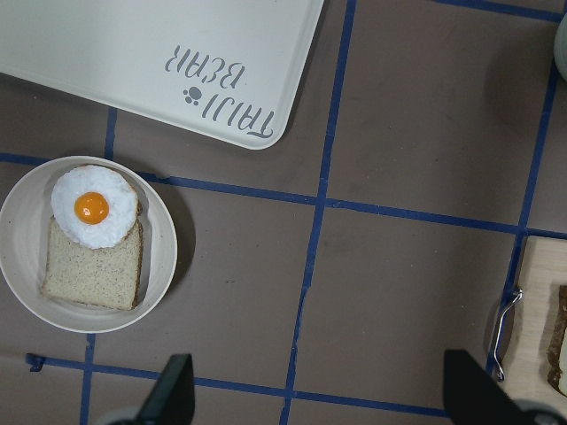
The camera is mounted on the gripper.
Seen from the camera, of point (x=105, y=114) and point (x=150, y=395) the further one is point (x=105, y=114).
Point (x=121, y=323) has a depth from the camera of 46.6 cm.
In this image, the depth of point (x=281, y=149) is roughly 46.4 cm.
Point (x=544, y=323) sits 47.8 cm from the camera.
distance from point (x=150, y=395) to point (x=544, y=323) is roughly 50.2 cm
The estimated depth of point (x=50, y=401) from the camera is 50.3 cm.
Point (x=396, y=24) lies at roughly 44.8 cm from the camera.
